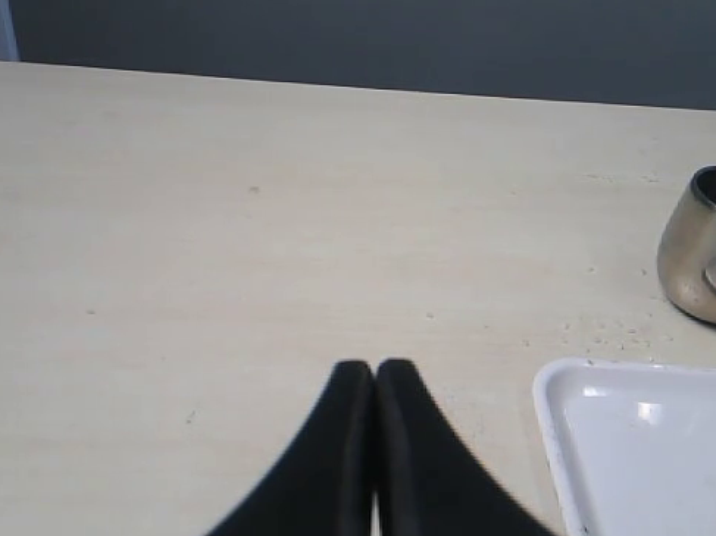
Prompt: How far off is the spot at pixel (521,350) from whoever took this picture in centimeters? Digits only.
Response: 41.1

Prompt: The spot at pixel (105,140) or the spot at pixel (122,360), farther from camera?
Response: spot at pixel (105,140)

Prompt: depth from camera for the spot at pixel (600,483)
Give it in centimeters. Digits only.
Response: 34.1

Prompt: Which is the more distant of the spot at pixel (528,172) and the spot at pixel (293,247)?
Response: spot at pixel (528,172)

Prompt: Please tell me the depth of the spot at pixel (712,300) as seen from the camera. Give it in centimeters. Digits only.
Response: 43.0

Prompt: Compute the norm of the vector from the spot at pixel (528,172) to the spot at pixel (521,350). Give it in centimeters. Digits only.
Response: 22.0

